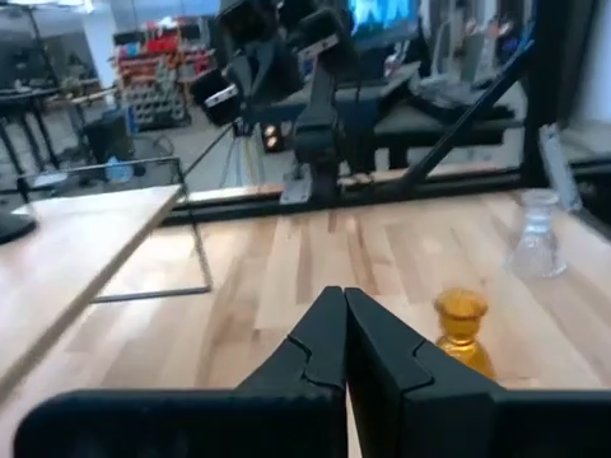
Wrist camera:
Input: How far from the camera would you say the spot at pixel (586, 277) is?
Output: The camera is 51.0 centimetres from the spot at pixel (586, 277).
Input: How far from the camera would you say the spot at pixel (284, 369) is?
Output: The camera is 6.3 centimetres from the spot at pixel (284, 369).
Input: How far from the camera would you say the spot at pixel (495, 359) is?
Output: The camera is 40.0 centimetres from the spot at pixel (495, 359).
Input: How far from the camera would you say the spot at pixel (561, 379) is?
Output: The camera is 36.8 centimetres from the spot at pixel (561, 379).
Input: How far from the camera would you say the spot at pixel (449, 225) is?
Output: The camera is 68.5 centimetres from the spot at pixel (449, 225).
Input: How far from the camera would you say the spot at pixel (397, 185) is?
Output: The camera is 77.8 centimetres from the spot at pixel (397, 185).
Input: depth of the spot at pixel (607, 269)
Output: Close to 52.2 centimetres.
